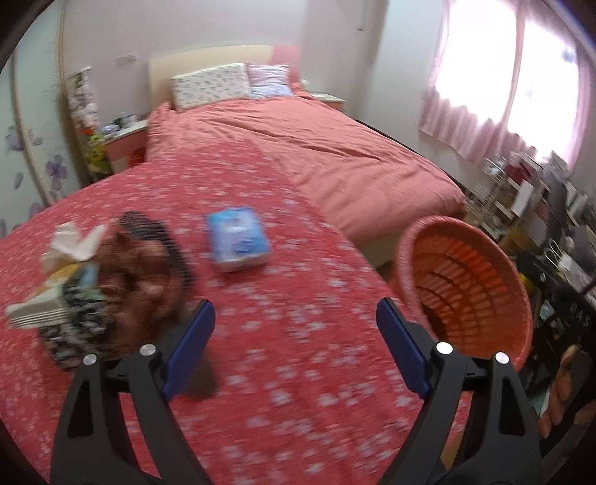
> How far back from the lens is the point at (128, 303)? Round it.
I'd estimate 5 inches.
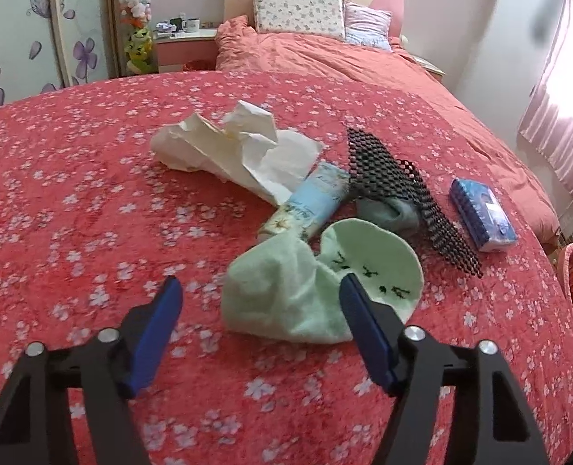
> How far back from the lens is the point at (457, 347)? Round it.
I'd estimate 3 inches.
